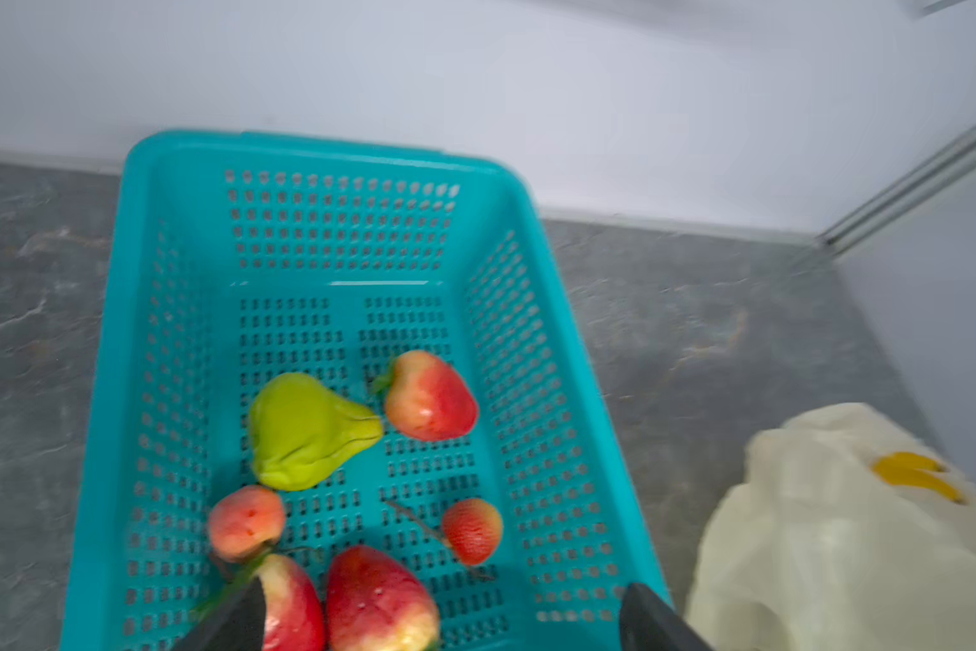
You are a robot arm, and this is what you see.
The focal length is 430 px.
Question: Would a person facing the camera need to reach to their right to get the yellow-green pear-shaped plastic fruit near x=310, y=428?
A. yes
B. no
Answer: A.

Question: To set a cup down as far from the teal basket near x=319, y=258 as possible, which side of the image should it go on, right or left?
A. right
B. left
Answer: A.

